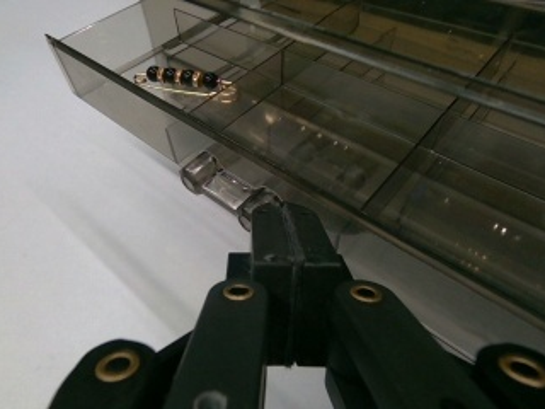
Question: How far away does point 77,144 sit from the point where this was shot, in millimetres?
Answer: I'd estimate 255 mm.

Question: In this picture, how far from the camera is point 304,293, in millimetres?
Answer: Roughly 77 mm from the viewpoint.

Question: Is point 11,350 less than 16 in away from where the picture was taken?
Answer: yes

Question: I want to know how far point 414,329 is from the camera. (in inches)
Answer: It's 2.4 in away.

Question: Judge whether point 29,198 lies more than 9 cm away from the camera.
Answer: yes

